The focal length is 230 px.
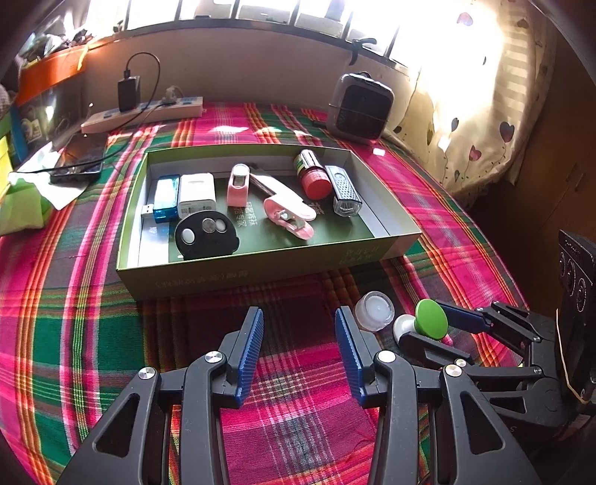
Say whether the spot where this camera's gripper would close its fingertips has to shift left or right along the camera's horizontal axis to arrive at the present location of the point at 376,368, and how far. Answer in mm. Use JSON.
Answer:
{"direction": "right", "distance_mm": 29}

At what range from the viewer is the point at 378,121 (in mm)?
366

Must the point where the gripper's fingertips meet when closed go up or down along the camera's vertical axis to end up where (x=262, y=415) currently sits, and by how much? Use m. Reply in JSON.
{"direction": "down", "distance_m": 0.055}

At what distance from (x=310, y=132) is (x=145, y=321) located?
393 millimetres

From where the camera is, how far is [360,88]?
0.319m

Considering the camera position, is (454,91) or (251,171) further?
(454,91)

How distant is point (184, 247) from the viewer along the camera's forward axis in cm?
13.8

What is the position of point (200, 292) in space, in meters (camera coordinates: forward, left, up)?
(0.140, 0.063, -0.025)

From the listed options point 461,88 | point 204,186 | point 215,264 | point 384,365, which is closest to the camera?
point 384,365

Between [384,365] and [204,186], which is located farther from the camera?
[204,186]

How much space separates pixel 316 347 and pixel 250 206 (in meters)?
0.135

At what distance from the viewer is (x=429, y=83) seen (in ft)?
1.431

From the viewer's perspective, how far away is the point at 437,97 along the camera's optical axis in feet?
1.475

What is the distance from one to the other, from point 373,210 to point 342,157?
0.267ft

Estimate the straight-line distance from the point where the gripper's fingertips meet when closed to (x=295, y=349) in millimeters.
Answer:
26

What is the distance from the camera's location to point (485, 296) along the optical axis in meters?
0.214

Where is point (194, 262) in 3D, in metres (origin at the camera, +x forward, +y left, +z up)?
(0.115, 0.056, -0.005)

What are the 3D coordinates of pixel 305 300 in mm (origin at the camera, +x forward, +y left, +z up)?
(160, -6, -33)

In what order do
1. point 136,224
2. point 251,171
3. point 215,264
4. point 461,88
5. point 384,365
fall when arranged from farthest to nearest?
point 461,88 > point 251,171 > point 136,224 > point 215,264 > point 384,365

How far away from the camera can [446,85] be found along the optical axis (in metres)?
0.411

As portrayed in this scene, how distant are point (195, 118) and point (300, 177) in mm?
272

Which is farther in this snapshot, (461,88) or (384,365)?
(461,88)

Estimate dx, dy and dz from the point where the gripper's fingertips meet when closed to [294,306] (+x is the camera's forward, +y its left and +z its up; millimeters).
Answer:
(24, 2, -2)

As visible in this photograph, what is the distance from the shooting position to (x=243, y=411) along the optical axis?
103 millimetres

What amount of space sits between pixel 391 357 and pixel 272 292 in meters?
0.099

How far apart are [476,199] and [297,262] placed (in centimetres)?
99.3

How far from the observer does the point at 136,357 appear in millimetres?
103
